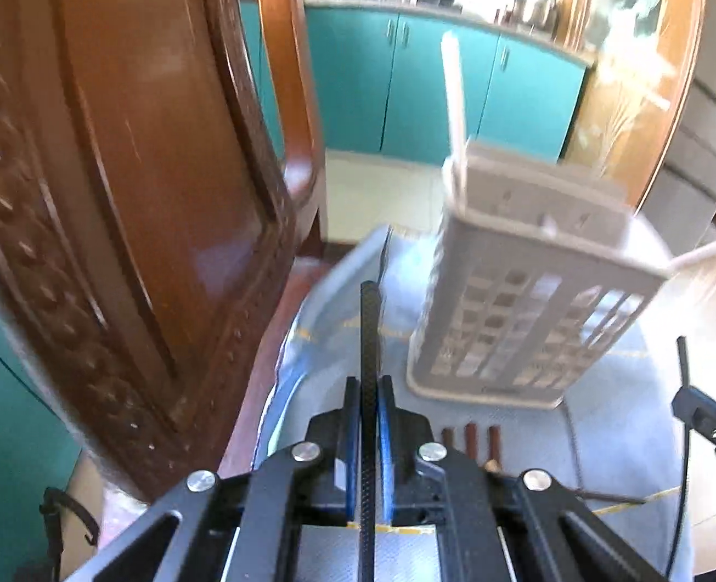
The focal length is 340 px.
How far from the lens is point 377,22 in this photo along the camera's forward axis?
1063 mm

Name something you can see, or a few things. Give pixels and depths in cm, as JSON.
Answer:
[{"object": "thin black chopstick", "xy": [368, 334], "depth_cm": 13.8}]

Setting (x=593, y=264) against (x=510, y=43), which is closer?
(x=593, y=264)

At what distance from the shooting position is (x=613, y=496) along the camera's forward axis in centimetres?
17.2

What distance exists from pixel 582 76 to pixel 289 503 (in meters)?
1.68

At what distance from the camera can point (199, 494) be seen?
61 millimetres

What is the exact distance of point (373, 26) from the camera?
42.51 inches

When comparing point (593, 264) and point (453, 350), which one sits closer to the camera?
point (593, 264)

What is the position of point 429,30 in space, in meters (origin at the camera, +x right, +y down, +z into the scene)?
(0.284, -1.072, 1.051)

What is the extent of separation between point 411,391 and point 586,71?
5.236 ft

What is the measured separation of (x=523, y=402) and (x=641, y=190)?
95.1cm

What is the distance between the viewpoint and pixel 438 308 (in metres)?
0.18

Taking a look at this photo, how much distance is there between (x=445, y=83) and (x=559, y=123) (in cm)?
54.8

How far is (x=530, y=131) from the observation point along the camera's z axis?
1256 millimetres

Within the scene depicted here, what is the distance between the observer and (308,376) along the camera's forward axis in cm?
23.5

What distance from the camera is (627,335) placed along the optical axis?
294 mm

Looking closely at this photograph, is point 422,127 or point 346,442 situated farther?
point 422,127

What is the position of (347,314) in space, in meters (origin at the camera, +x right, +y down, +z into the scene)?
(-0.009, 0.019, 0.279)
